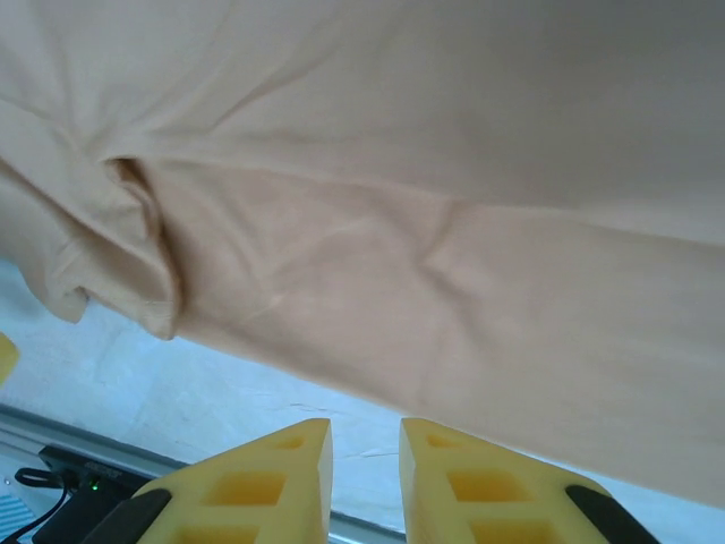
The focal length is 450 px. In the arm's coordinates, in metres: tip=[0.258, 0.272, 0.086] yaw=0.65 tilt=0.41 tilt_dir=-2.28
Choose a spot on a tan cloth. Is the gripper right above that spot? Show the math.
Tan cloth: at (431, 227)
Going straight down, the gripper lands at: (448, 269)
Gap right in the picture ≈ -0.007 m
Gap up in the picture ≈ 0.015 m
Picture right, in the arm's axes = (cos(yaw), sin(yaw)) = (cos(0.65), sin(0.65)) = (0.796, 0.605)
Picture up, in the arm's axes = (-sin(yaw), cos(yaw)) = (-0.605, 0.796)
Move = gap right × picture right + gap up × picture up = -0.007 × (0.796, 0.605) + 0.015 × (-0.605, 0.796) = (-0.015, 0.008) m
New position = tip + move = (0.258, 0.272) + (-0.015, 0.008) = (0.243, 0.280) m
Length of the move = √((-0.015)² + 0.008²) = 0.017 m
Lined up (within 0.02 m)? 0.017 < 0.02, so yes
